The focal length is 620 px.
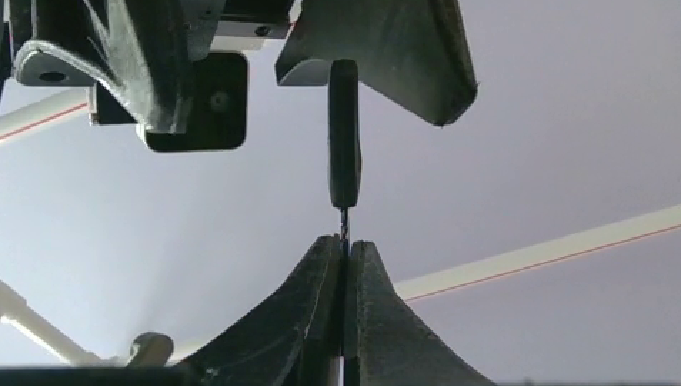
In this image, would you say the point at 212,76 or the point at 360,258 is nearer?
the point at 360,258

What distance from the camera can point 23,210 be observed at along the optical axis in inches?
45.05

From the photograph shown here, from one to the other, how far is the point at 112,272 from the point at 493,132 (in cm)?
65.9

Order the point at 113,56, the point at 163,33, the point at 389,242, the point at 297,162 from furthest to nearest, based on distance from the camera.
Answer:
the point at 297,162 > the point at 389,242 > the point at 113,56 > the point at 163,33

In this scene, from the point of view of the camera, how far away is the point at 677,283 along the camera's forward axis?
672 mm

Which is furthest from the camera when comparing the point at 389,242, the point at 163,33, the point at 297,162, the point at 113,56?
the point at 297,162

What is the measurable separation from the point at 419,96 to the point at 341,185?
0.029m

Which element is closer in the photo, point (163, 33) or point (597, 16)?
point (163, 33)

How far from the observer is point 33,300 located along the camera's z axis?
109.0cm

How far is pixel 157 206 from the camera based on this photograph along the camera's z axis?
1.039 m

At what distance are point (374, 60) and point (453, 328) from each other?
65.2cm

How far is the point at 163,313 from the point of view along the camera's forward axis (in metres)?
0.992

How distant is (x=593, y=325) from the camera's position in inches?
27.38

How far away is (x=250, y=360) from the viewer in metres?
0.079

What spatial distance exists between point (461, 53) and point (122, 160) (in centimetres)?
105.2

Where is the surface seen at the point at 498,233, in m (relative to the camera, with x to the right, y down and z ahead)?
(0.201, 0.051, 0.769)

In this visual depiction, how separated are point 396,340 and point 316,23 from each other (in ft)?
0.405

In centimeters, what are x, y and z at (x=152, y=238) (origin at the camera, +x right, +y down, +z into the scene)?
(-30.6, 7.2, 103.1)

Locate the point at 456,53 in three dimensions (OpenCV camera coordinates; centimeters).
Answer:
(2.3, -2.8, 12.0)

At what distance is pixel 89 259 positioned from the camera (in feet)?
3.502

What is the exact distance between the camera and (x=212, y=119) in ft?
0.829

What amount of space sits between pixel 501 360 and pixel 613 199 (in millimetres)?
235

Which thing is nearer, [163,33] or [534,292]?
[163,33]
